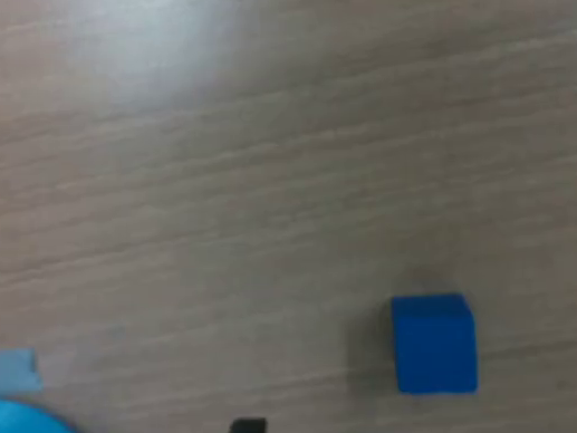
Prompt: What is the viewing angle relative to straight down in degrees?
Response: About 10 degrees.

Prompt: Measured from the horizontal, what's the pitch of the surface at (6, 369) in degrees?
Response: About 0 degrees.

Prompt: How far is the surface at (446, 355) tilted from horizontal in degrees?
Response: About 8 degrees.

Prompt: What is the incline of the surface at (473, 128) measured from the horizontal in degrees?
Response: About 0 degrees.

